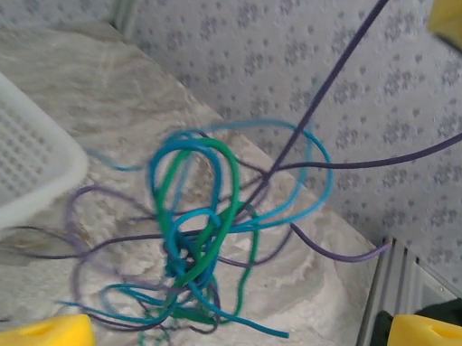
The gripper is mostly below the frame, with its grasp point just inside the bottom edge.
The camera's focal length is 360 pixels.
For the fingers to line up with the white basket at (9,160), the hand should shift 0.23 metres to the left.
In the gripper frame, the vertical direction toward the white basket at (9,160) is down.
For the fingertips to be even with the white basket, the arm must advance 0.26 metres.
